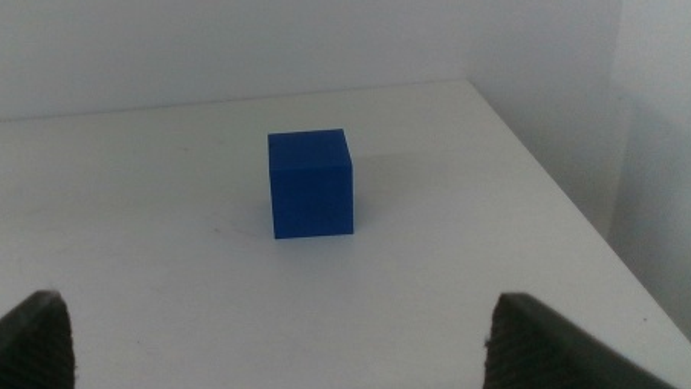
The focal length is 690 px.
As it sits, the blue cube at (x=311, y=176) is 2 in tall.
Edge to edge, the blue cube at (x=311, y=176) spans 2 in.
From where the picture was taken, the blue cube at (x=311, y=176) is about 17 in away.
